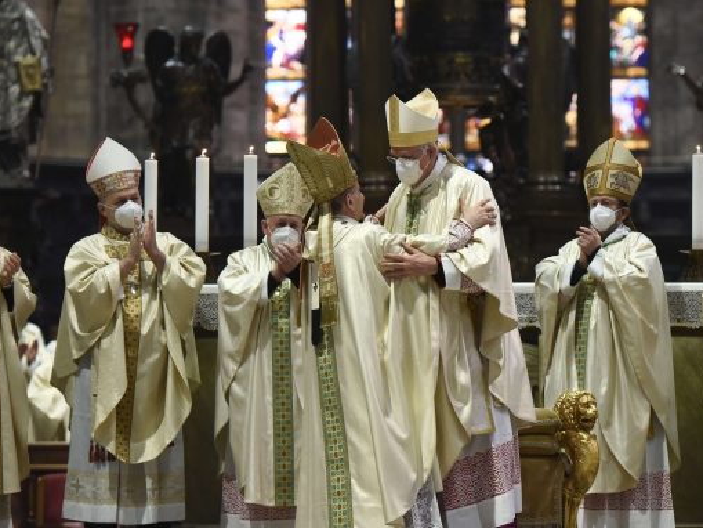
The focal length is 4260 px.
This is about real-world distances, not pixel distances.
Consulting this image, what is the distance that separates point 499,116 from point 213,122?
6.01 meters

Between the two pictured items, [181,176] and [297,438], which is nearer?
[297,438]

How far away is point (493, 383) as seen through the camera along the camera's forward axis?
15839mm

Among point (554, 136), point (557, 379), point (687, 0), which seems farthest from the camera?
point (687, 0)

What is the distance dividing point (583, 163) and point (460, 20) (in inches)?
114

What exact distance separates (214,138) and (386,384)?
19.3 meters

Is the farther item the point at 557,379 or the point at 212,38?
the point at 212,38

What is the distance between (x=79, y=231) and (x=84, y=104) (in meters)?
1.99

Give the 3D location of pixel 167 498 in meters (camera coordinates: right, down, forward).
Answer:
(-0.77, 0.98, 17.81)

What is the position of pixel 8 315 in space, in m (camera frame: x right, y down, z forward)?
(-1.50, 0.23, 18.67)

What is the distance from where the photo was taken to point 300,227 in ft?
54.4

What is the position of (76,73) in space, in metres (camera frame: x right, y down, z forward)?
(-2.35, -1.63, 36.53)

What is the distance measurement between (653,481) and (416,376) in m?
2.83

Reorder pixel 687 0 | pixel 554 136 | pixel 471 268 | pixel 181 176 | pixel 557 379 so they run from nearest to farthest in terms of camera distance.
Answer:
pixel 471 268 < pixel 557 379 < pixel 554 136 < pixel 181 176 < pixel 687 0

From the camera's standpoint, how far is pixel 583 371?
1823 centimetres

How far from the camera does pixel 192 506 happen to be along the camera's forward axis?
1920 cm

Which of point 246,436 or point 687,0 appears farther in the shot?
point 687,0

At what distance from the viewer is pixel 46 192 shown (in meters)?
32.3

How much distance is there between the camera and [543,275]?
18383 millimetres

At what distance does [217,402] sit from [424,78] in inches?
247

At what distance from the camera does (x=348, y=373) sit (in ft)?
49.0

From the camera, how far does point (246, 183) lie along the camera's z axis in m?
18.2

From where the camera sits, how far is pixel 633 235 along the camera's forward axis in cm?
1827
